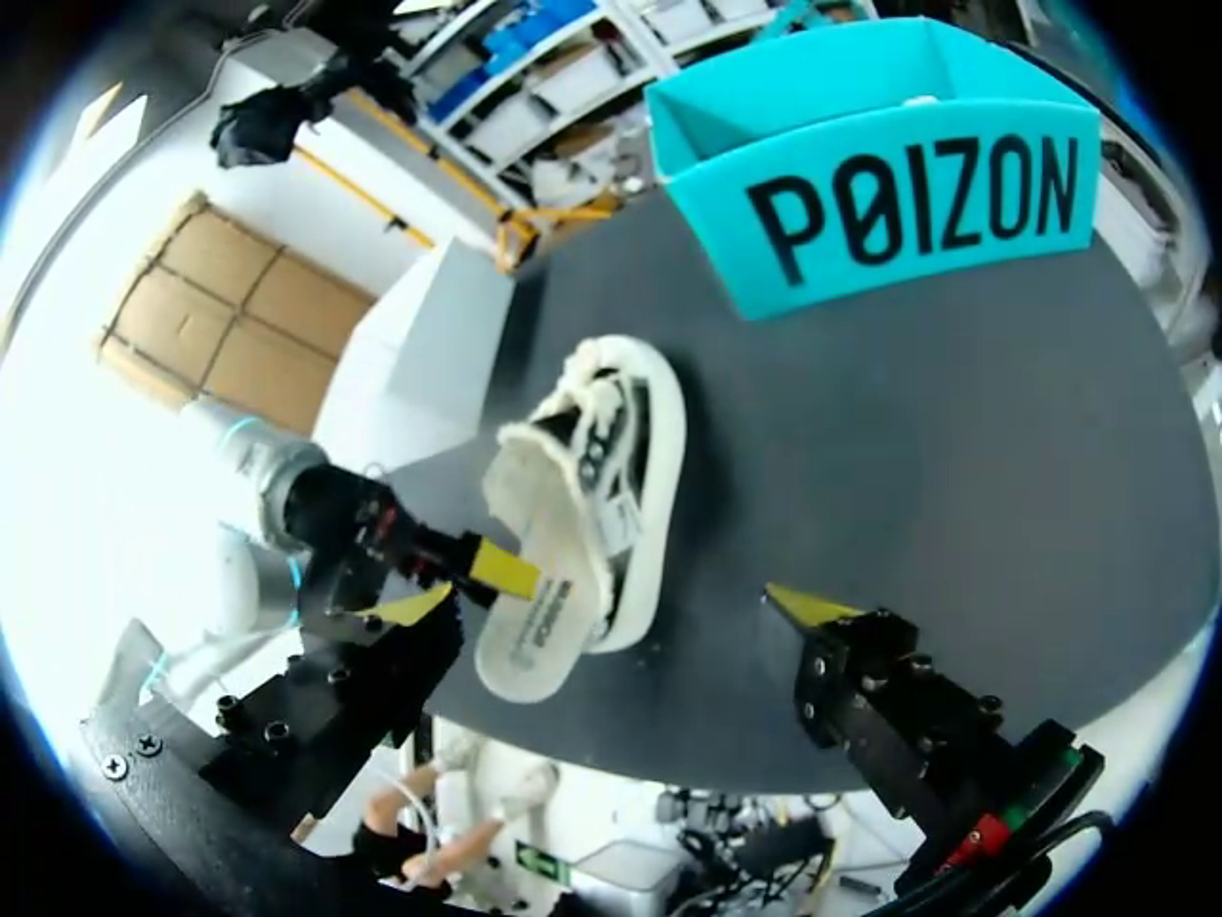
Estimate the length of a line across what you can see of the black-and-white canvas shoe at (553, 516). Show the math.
True size ≈ 13.0 cm
Opposite edges: (489, 505), (666, 536)
Size in the image = sqrt((666 - 489)^2 + (536 - 505)^2) = 180 px
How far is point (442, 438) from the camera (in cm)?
51.5
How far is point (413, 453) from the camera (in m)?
0.56
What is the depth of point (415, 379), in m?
0.44
